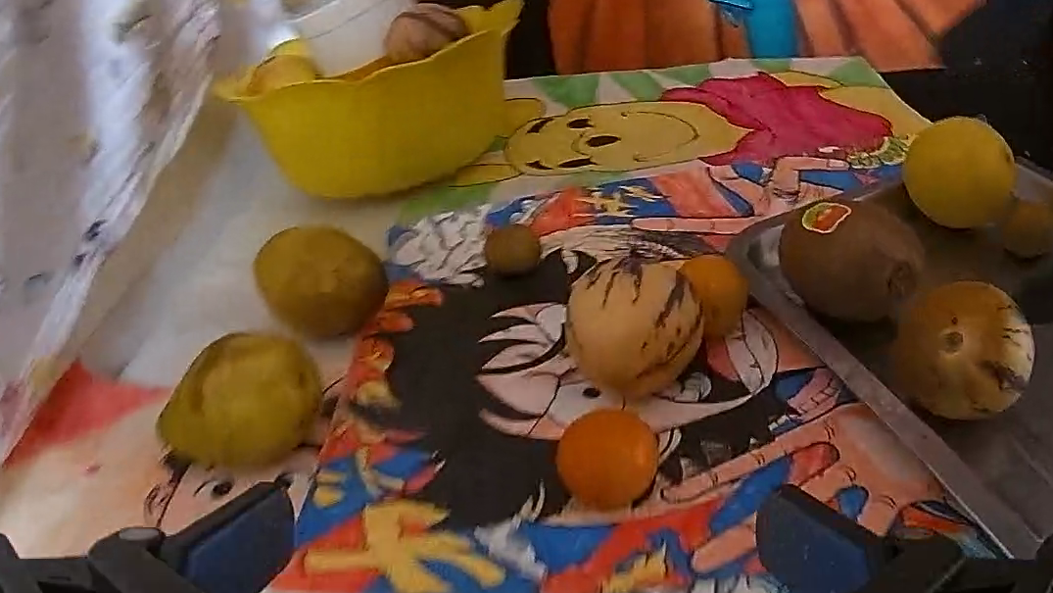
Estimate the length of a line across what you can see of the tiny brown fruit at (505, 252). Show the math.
Real span ~ 2.9 cm
Opposite edges: (484, 257), (541, 244)
Span in pixels = sqrt((541 - 484)**2 + (257 - 244)**2) = 58 px
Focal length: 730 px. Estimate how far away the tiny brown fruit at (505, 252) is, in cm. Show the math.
Depth = focal length * real span / span in pixels = 730 * 2.9 / 58 = 36.5 cm
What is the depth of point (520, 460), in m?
0.255
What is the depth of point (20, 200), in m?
0.252
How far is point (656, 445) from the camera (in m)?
0.231
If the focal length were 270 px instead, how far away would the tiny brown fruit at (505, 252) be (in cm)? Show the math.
Depth = focal length * real span / span in pixels = 270 * 2.9 / 58 = 13.5 cm
